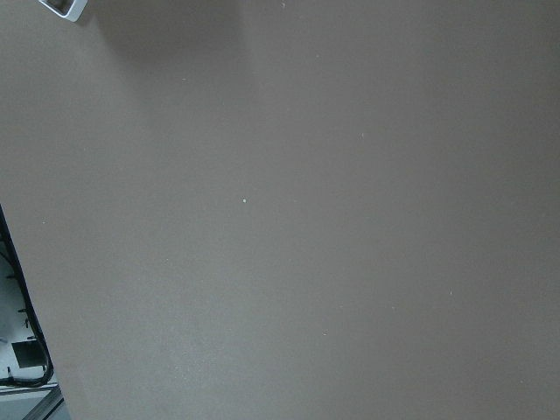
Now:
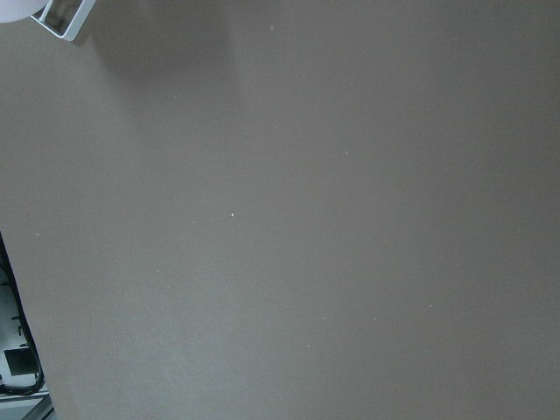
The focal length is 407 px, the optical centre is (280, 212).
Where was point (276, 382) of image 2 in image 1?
[290, 371]
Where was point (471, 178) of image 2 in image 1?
[491, 158]
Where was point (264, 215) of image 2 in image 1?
[277, 200]
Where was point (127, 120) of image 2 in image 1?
[134, 103]
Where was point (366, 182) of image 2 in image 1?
[382, 164]
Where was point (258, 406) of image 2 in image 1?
[272, 395]
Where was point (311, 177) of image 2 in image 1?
[325, 160]
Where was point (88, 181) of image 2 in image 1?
[95, 167]
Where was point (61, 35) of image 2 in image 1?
[64, 15]
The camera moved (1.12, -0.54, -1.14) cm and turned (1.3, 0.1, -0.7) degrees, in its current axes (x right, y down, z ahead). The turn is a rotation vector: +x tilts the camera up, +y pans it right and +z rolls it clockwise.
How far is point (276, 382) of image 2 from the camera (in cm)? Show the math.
Match in image 1: (290, 371)
Lens distortion: small
Corrected for the turn = (290, 371) rotated by (-1.3, -0.1, 0.7) degrees = (287, 382)
Disparity in x = 287 − 276 = 11 px
Pixels from centre = 287 − 280 = 7 px
Depth = (focal length × move right − pixels from centre × move ahead) ÷ disparity = (407 × 1.12 − 7 × (-1.14)) ÷ 11 = (455.84 − (-7.98)) ÷ 11 = 463.82 ÷ 11 = 42.2 cm
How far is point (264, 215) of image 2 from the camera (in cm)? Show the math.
Match in image 1: (277, 200)
Lens distortion: small
Corrected for the turn = (277, 200) rotated by (-1.3, -0.1, 0.7) degrees = (276, 209)
Disparity in x = 276 − 264 = 12 px
Pixels from centre = 276 − 280 = -4 px
Depth = (focal length × move right − pixels from centre × move ahead) ÷ disparity = (407 × 1.12 − (-4) × (-1.14)) ÷ 12 = (455.84 − 4.56) ÷ 12 = 451.28 ÷ 12 = 37.6 cm
